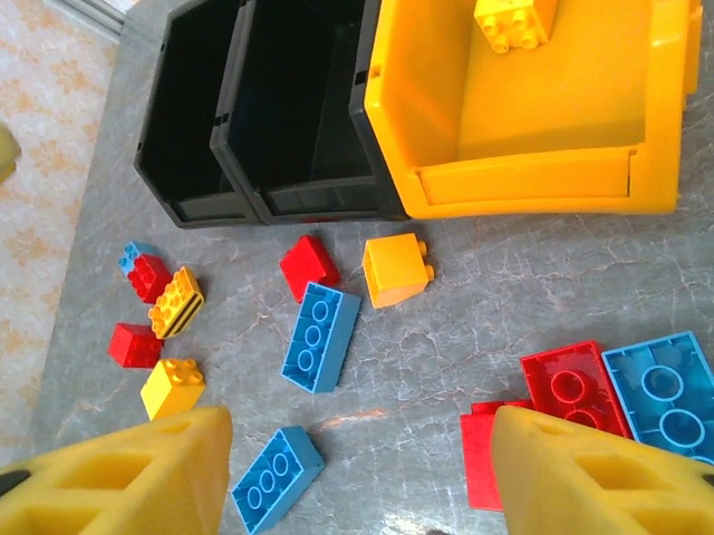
Which side of the blue lego near (316, 356) needs a block so the orange-yellow brick near (511, 22) can't slide sideways into it, right or left, from the camera's view?
Answer:
Right.
Would a rule saying the gripper must be to the right of the orange-yellow brick near (511, 22), in the camera's view, be satisfied?
Answer:
No.
Reading the image line by line, starting at the top like a page of text, which of the blue lego near (316, 356) or the orange-yellow brick near (511, 22) comes later?
Answer:
The blue lego.
